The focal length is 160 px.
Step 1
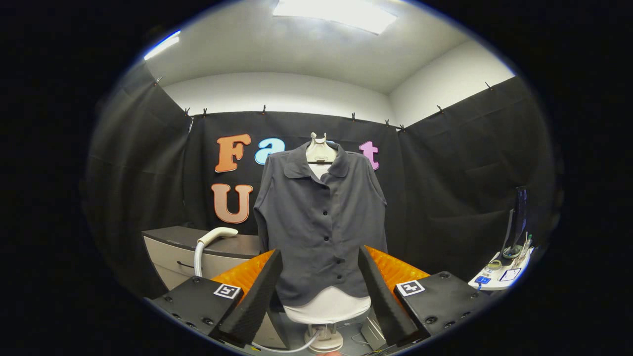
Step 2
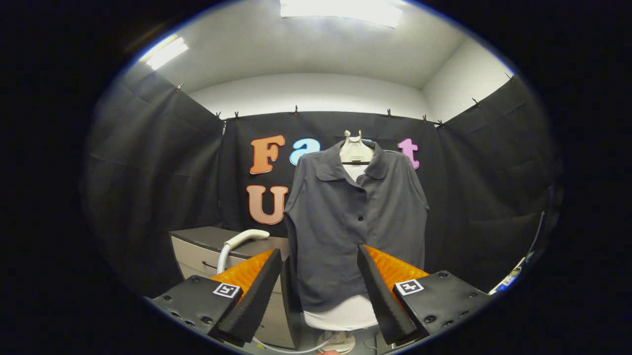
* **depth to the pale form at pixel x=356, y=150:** 554 mm
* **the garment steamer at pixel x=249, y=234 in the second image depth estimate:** 597 mm
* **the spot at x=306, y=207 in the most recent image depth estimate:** 491 mm
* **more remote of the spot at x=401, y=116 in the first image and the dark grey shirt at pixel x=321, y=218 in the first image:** the spot at x=401, y=116 in the first image
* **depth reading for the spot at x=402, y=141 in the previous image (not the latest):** 1467 mm
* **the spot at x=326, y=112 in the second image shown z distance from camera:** 1264 mm
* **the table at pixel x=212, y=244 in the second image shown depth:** 473 mm
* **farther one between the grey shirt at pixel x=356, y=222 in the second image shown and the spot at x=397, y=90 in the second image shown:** the spot at x=397, y=90 in the second image shown
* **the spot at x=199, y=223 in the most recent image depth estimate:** 912 mm
